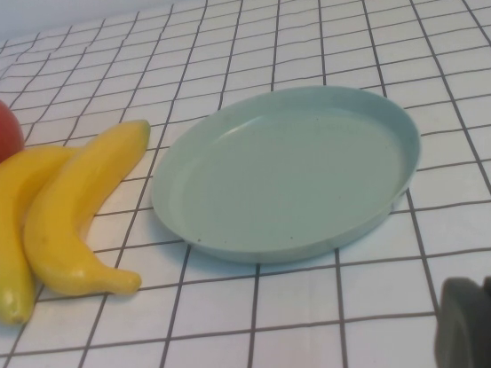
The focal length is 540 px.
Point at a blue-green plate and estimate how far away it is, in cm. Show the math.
Pixel: (287, 177)
Edges: (154, 208), (420, 142)
Span in pixels = sqrt((420 - 154)^2 + (208 - 142)^2) = 274 px
Physical span: about 19.5 cm
Depth = focal length * physical span / span in pixels = 540 * 19.5 / 274 = 38.4 cm
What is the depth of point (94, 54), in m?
0.689
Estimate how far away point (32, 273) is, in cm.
35.6
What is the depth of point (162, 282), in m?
0.352
